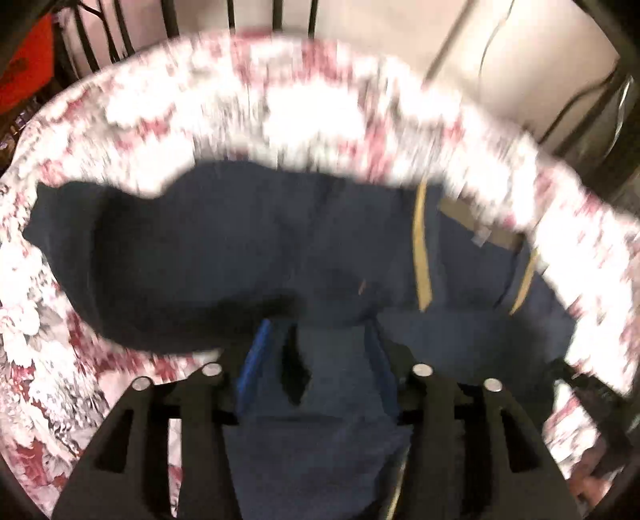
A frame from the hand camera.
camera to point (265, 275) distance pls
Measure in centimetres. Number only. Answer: 15.2
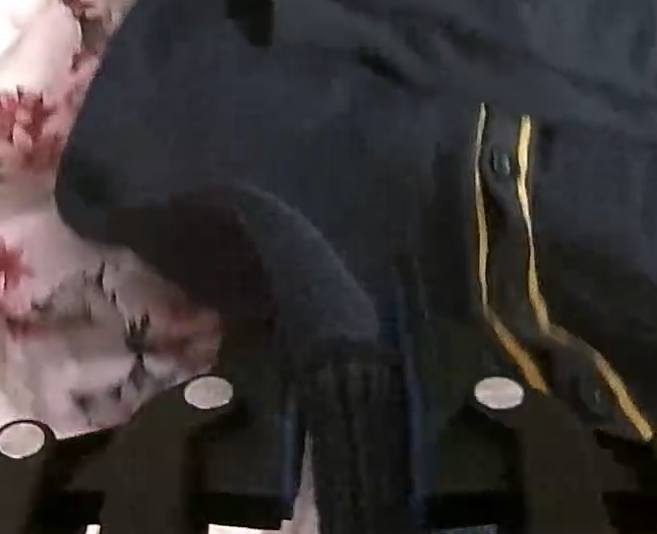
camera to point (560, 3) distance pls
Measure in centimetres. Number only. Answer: 23.9
